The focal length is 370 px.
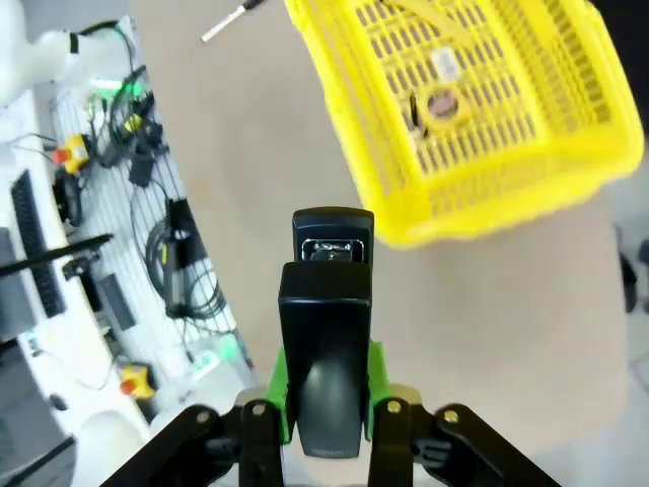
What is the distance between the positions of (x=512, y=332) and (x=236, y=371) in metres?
0.560

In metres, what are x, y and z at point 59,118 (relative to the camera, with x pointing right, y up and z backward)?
(-0.778, 0.395, -0.824)

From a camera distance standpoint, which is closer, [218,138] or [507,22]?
[507,22]

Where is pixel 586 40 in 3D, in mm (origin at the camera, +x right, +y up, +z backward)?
(234, 190, -227)

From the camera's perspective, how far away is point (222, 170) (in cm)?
54.5

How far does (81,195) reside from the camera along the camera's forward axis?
0.841 metres

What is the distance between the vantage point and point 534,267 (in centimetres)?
44.1

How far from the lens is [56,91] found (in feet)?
2.756

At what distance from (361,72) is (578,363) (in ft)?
1.672

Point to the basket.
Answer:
[527, 152]

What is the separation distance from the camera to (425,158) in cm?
45.1

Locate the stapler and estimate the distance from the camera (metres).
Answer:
(327,336), 0.108 metres

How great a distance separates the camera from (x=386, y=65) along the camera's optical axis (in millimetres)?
438

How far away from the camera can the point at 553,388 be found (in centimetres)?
46.4

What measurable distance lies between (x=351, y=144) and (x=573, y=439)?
602mm

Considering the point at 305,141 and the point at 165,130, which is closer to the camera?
the point at 305,141

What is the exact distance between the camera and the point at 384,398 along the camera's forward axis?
0.338 feet

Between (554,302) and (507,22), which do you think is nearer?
(507,22)

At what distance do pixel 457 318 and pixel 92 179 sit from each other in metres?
0.911

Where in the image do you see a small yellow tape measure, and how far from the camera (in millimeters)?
[442, 102], 428 millimeters
